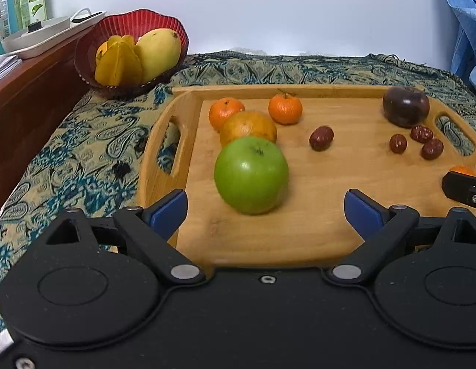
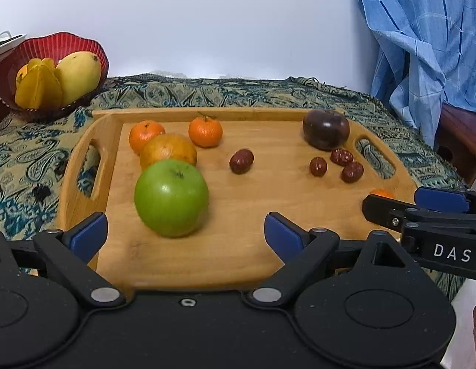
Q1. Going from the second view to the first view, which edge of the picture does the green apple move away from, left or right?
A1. Left.

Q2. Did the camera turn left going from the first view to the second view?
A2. No.

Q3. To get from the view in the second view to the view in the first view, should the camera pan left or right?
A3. Left.

